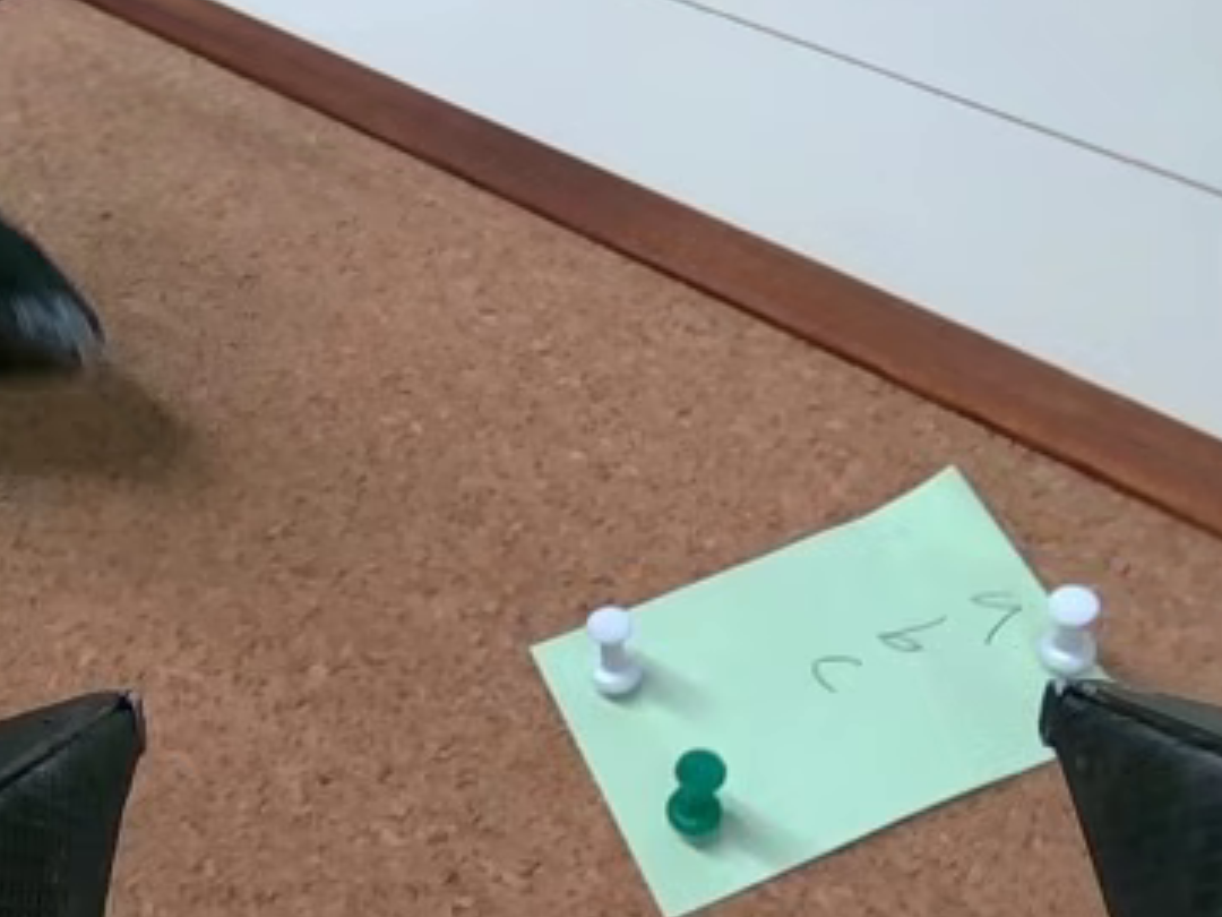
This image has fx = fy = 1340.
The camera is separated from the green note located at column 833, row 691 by twenty centimetres.
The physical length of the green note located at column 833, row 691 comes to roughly eight centimetres.
